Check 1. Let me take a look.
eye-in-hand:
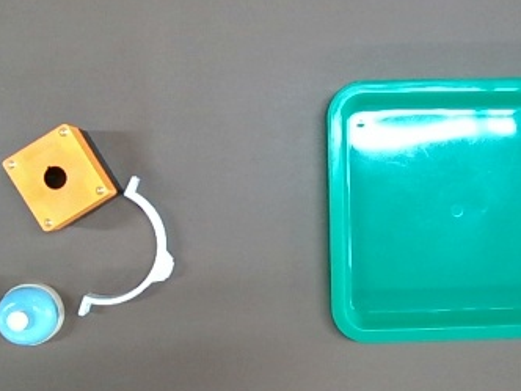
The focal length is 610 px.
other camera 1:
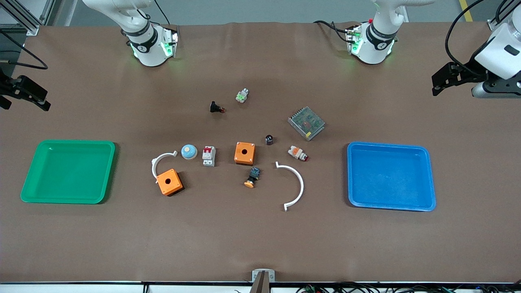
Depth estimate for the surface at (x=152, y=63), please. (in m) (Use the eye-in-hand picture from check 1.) Around 0.637 m.
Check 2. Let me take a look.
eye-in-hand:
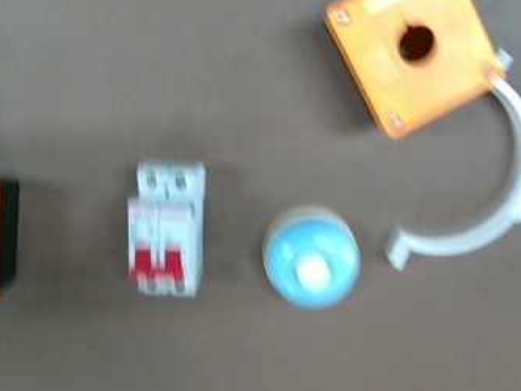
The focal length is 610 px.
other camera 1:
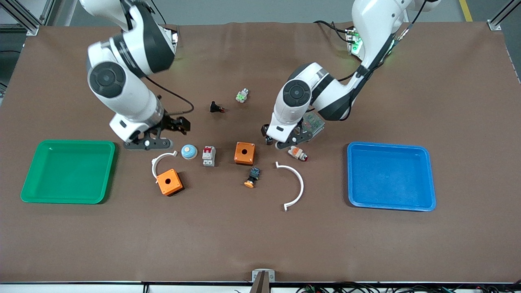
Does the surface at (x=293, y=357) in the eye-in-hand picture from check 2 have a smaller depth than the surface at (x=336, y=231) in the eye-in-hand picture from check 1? Yep.
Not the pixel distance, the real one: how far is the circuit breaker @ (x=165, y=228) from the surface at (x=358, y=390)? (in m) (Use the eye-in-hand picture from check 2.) Around 0.194 m.
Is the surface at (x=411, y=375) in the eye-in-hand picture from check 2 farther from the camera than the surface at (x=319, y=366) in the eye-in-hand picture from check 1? Nope.
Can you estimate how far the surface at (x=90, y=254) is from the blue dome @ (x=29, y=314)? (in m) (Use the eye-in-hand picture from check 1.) Around 0.084 m.
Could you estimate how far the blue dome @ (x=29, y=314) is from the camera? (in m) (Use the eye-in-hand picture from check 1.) Around 0.605 m.
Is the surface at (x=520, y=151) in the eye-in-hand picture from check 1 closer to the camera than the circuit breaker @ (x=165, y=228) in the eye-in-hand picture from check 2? Nope.
